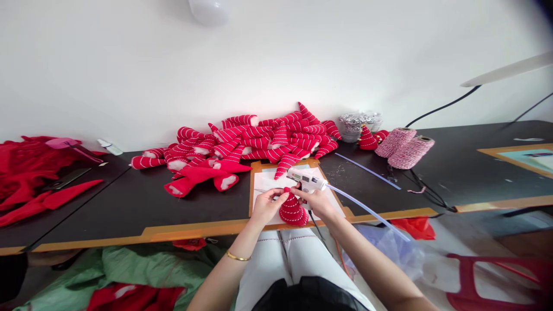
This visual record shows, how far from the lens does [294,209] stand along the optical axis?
0.370 m

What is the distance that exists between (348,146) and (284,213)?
0.605 m

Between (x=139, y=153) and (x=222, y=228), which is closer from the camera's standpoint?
(x=222, y=228)

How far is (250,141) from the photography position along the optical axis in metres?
0.640

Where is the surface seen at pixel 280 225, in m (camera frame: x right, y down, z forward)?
(0.008, 0.265, 0.387)

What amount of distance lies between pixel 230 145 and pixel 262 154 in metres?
0.152

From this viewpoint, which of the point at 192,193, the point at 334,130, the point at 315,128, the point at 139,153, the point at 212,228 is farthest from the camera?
the point at 139,153

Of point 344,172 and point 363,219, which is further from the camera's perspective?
point 344,172

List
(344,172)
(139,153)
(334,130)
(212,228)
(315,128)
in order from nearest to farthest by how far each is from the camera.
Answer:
(212,228)
(344,172)
(315,128)
(334,130)
(139,153)

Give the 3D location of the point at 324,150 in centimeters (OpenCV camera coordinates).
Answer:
(22.3, -3.4, 65.6)

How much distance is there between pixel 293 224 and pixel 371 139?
24.23 inches

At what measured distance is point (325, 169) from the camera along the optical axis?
0.590 metres

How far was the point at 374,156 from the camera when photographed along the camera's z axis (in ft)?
2.198

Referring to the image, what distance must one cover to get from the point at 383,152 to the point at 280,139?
1.574ft

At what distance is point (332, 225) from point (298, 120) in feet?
1.865

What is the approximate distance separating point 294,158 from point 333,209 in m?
0.320

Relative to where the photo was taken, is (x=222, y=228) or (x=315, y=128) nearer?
(x=222, y=228)

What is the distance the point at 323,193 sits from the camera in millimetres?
347

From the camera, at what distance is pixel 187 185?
494mm

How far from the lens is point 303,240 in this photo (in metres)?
0.491

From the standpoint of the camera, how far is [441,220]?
1.048 metres

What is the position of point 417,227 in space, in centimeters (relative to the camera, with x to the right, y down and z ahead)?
(68.9, 46.8, 66.9)

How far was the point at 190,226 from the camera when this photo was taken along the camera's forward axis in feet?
1.335
